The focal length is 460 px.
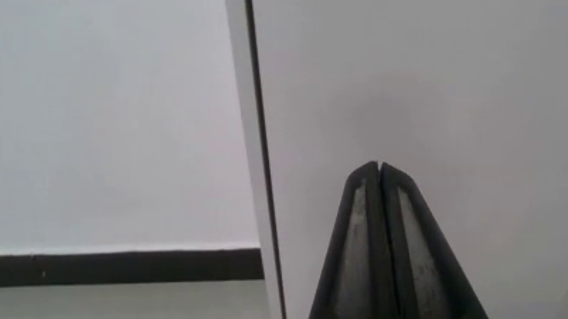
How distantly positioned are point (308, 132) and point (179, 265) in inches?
22.84

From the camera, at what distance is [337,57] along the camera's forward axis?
25.6 centimetres

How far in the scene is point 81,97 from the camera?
63.6cm

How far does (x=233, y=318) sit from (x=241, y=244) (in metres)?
0.12

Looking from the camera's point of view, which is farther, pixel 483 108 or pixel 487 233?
pixel 487 233

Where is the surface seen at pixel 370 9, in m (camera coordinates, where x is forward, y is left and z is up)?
(0.241, -0.045, 0.076)

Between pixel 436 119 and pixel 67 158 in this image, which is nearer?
pixel 436 119

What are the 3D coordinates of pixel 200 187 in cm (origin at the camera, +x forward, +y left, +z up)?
(71.5, 12.2, -4.3)

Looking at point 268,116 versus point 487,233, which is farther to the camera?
point 487,233

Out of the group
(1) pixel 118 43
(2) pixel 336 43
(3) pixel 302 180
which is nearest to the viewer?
(2) pixel 336 43

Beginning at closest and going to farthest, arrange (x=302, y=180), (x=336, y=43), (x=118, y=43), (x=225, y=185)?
(x=336, y=43)
(x=302, y=180)
(x=118, y=43)
(x=225, y=185)

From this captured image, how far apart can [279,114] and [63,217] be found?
60.3 cm

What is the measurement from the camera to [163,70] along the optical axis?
607 millimetres

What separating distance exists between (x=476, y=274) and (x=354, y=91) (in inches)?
8.25

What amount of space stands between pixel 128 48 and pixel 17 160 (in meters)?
0.26

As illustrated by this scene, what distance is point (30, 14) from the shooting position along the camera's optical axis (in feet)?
1.90

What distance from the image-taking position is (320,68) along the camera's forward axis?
0.854 ft

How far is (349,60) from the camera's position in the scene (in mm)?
258

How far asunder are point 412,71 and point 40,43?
1.625ft

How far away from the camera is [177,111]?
2.101 ft

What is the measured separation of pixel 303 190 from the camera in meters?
0.31

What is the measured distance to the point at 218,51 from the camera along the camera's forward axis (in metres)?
0.59

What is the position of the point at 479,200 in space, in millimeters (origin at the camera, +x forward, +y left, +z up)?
(322, -141, -29)
